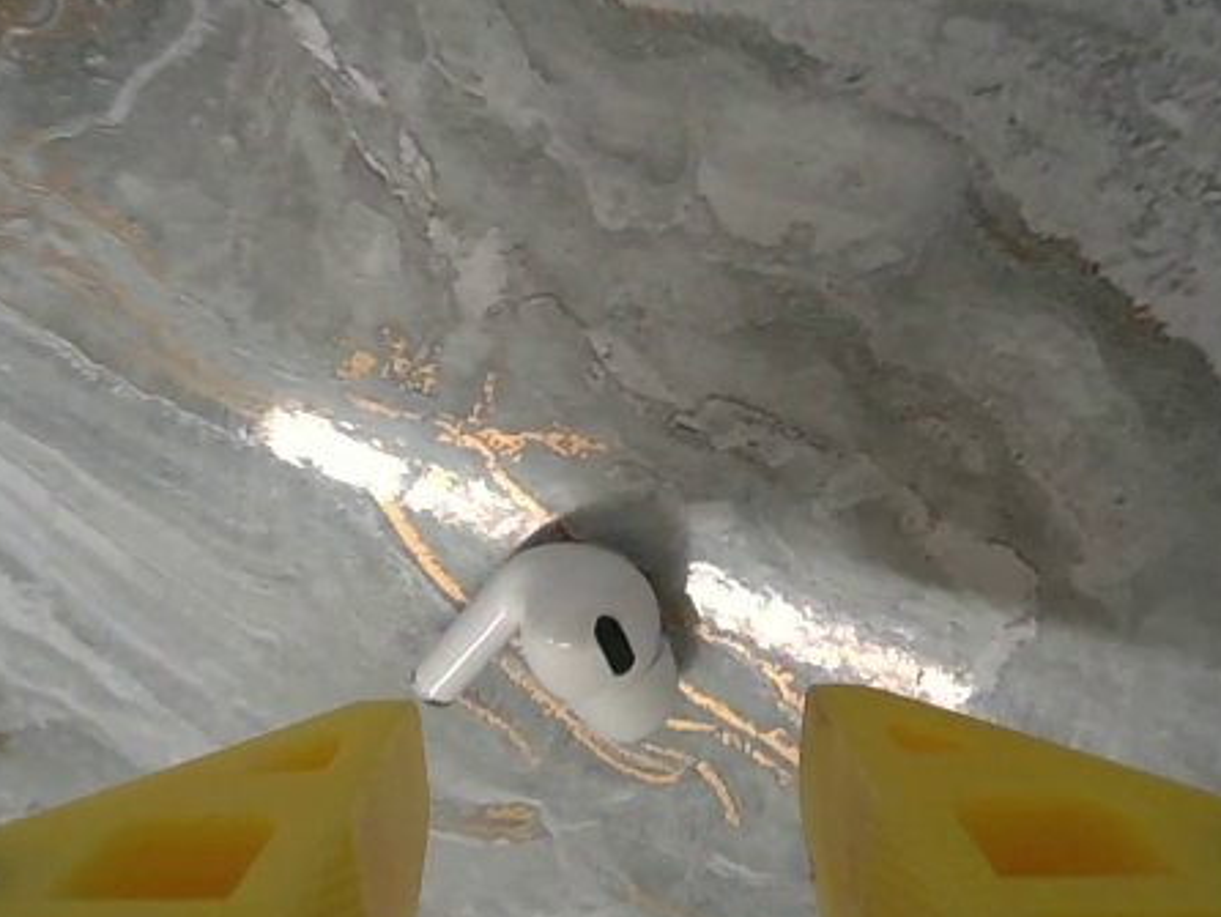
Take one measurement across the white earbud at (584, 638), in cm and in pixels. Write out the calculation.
Physical size ≈ 2.4 cm
Edges: (461, 613), (673, 657)
Size in pixels = √((673 - 461)² + (657 - 613)²) = 217 px
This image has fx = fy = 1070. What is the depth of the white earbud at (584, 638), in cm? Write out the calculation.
Depth = focal length · physical size / size in pixels = 1070 · 2.4 / 217 = 11.8 cm
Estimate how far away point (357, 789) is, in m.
0.074
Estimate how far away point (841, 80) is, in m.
0.099
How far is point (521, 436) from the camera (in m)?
0.119
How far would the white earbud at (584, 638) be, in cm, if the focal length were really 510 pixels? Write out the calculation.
Depth = focal length · physical size / size in pixels = 510 · 2.4 / 217 = 5.6 cm
